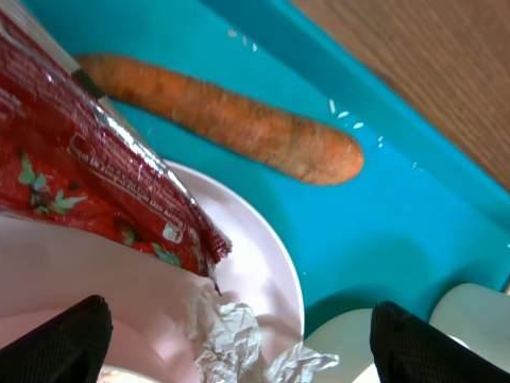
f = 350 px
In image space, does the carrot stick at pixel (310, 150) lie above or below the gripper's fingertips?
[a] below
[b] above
[b]
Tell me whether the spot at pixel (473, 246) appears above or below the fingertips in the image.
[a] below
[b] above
[b]
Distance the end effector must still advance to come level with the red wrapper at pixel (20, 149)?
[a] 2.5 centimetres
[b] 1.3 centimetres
[b]
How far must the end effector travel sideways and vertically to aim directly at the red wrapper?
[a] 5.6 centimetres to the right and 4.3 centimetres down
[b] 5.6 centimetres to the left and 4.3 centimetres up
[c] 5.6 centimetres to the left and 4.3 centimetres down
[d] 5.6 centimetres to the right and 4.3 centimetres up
[b]
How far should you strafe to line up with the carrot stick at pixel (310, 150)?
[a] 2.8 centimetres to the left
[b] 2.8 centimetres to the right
[b]
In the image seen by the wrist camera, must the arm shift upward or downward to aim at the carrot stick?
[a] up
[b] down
[a]
